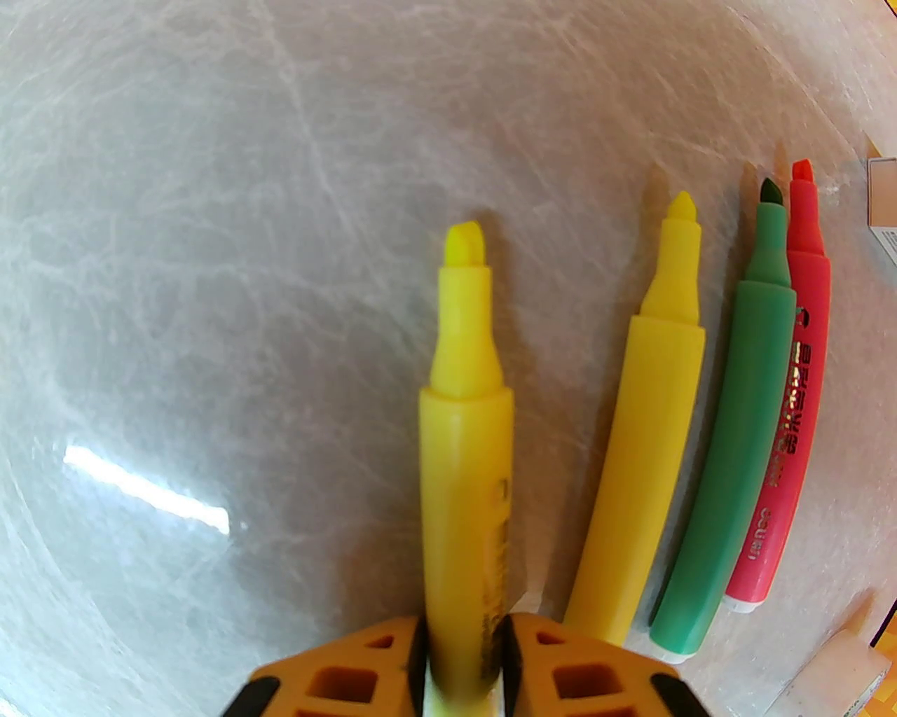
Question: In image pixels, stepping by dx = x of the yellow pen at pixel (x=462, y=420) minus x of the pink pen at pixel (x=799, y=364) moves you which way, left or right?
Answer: left

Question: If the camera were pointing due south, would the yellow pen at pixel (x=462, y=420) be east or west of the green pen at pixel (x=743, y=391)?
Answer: east

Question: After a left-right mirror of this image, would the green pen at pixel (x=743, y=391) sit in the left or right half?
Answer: left

